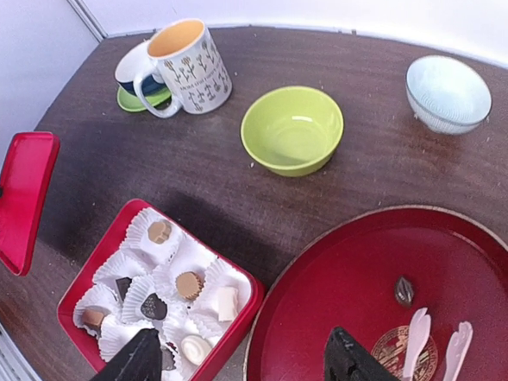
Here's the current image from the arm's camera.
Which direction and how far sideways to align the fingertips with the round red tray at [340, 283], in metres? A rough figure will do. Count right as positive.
0.10
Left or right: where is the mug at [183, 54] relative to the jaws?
left
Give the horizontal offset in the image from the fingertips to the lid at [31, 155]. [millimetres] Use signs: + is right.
-294
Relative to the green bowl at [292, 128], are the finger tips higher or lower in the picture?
lower
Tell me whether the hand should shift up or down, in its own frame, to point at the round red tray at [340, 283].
down
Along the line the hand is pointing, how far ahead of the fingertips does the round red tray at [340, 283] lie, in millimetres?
144
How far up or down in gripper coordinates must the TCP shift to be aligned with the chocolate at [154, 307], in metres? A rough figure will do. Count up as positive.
-0.15
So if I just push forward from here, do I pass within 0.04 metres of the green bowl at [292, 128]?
no
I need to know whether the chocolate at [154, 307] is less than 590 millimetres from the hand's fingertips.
yes
